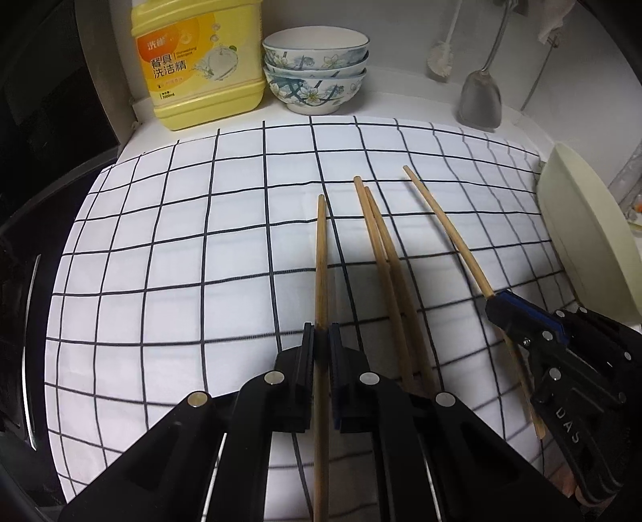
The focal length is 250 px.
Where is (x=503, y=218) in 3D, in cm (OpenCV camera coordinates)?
(18.9, -5.2, 20.0)

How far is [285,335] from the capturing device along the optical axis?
5.45 inches

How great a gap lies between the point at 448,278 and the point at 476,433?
0.431 feet

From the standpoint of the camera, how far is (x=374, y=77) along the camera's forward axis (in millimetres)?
284

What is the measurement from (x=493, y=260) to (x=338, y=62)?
233 millimetres

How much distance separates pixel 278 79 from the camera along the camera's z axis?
7.82 inches

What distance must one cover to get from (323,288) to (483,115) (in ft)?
1.228

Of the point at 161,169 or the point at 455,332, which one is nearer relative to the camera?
the point at 455,332

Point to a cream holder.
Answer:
[590, 240]

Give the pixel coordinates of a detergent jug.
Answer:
[200,64]

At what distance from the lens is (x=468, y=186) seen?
0.214 meters

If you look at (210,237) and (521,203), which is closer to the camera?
(210,237)

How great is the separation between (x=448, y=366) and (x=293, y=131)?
238 mm

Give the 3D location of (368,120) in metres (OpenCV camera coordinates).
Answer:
(0.051, -0.158, 0.225)

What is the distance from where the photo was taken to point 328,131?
216 millimetres

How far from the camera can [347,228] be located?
0.175 meters

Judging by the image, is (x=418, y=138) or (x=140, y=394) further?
(x=418, y=138)

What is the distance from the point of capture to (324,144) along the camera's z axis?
0.695 feet

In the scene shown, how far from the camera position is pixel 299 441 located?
11.0cm

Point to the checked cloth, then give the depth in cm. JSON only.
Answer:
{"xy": [180, 261], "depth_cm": 15.5}
